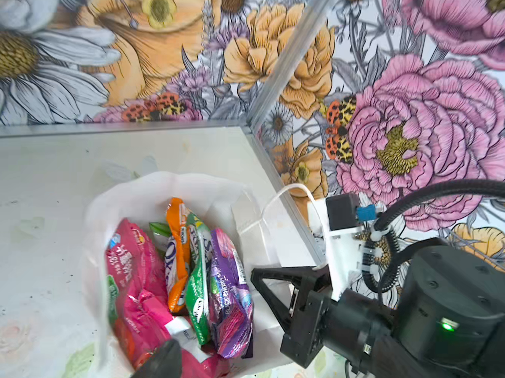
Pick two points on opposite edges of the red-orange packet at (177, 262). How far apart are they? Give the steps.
Real size ≈ 12.1 cm
Edge pixels: (177, 198), (177, 312)
Size in the image = 312 - 198 = 114 px
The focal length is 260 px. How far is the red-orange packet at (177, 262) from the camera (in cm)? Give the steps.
Depth = focal length * real size / size in the image = 260 * 12.1 / 114 = 27.6 cm
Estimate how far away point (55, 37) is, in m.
0.411
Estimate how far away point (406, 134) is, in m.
0.552
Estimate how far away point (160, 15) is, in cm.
46.5
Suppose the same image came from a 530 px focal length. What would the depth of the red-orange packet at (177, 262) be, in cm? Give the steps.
Depth = focal length * real size / size in the image = 530 * 12.1 / 114 = 56.3 cm
